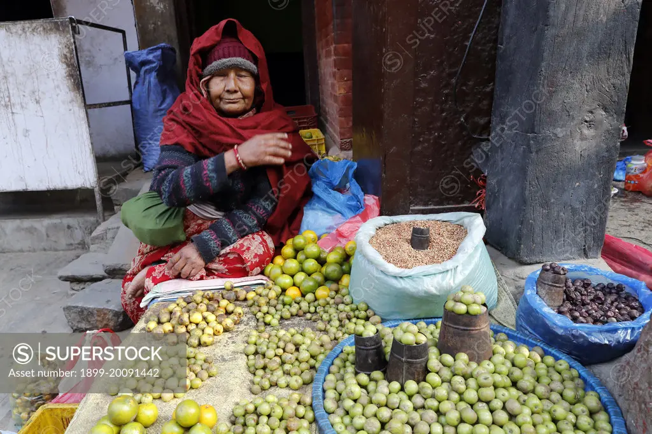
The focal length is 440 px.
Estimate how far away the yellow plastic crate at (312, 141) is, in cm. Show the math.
Edges: (300, 130), (323, 156)
True size: about 37.2 cm
Size in the image = sqrt((323 - 300)^2 + (156 - 130)^2) = 35 px
Depth = focal length * true size / size in the image = 440 * 37.2 / 35 = 467.7 cm
